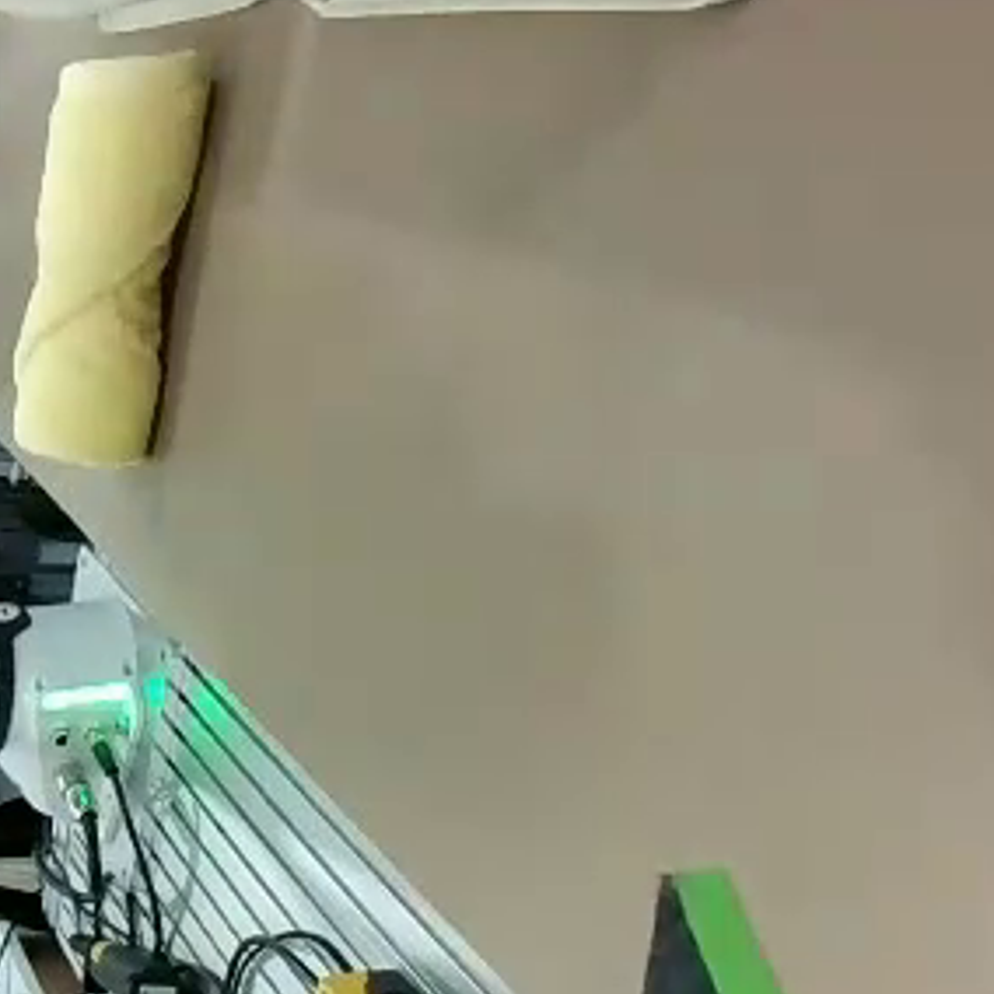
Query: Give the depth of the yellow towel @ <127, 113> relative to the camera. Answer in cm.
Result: It's 60.6 centimeters away.
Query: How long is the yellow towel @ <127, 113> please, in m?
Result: Roughly 0.211 meters.
